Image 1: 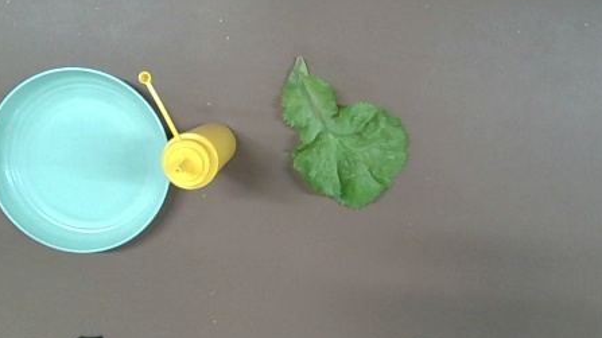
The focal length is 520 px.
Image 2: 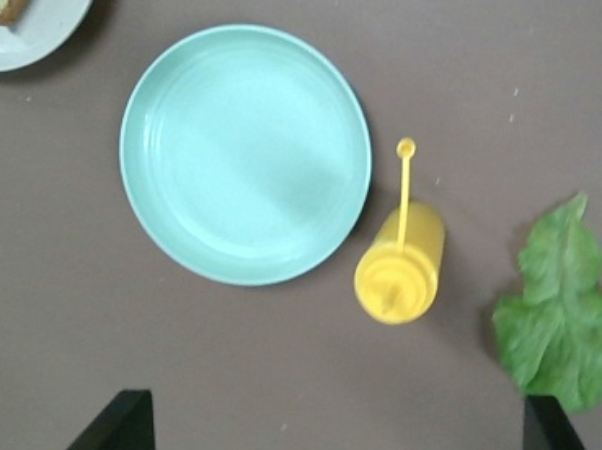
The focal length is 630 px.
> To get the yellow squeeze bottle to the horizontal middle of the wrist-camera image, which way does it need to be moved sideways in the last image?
left
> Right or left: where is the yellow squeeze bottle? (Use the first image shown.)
left
